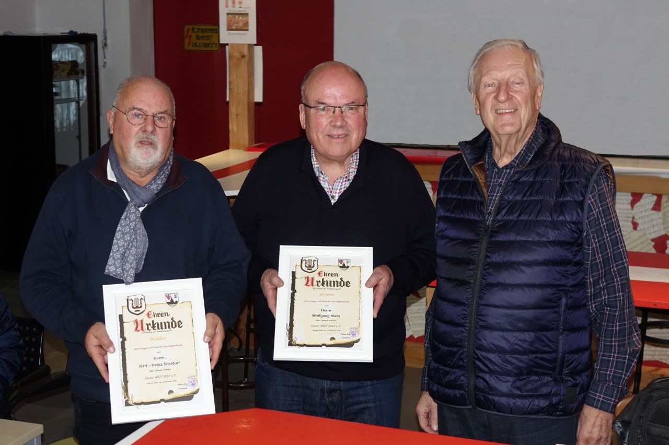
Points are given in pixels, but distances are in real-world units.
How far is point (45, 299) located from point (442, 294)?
1.19 m

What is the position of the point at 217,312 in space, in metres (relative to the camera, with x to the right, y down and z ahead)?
(-0.36, 0.27, 2.30)

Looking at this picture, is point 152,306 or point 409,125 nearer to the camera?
point 152,306

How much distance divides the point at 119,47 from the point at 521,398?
664 cm

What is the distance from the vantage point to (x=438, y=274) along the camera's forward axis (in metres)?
2.34

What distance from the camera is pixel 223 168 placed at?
5.38 meters

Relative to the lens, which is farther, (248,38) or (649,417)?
(248,38)

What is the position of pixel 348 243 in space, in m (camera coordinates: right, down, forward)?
(0.04, 0.07, 2.45)

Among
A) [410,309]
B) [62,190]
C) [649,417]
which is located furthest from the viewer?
[410,309]

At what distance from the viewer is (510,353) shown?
7.15ft

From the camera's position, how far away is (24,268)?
2295mm

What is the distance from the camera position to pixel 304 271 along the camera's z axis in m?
2.35

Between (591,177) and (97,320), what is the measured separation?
1.50 metres

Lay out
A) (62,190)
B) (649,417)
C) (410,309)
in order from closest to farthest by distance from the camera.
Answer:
(649,417) → (62,190) → (410,309)

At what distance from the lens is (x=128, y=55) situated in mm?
7730

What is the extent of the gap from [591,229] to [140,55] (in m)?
6.58

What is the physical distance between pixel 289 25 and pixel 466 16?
213 centimetres

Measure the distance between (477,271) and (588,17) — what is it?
3.82 metres

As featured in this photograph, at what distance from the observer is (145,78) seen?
92.3 inches

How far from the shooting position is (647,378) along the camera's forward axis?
4961 mm

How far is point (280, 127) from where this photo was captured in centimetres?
743

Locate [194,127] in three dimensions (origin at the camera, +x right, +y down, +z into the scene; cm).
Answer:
(-146, -99, 786)

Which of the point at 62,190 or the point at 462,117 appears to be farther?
the point at 462,117
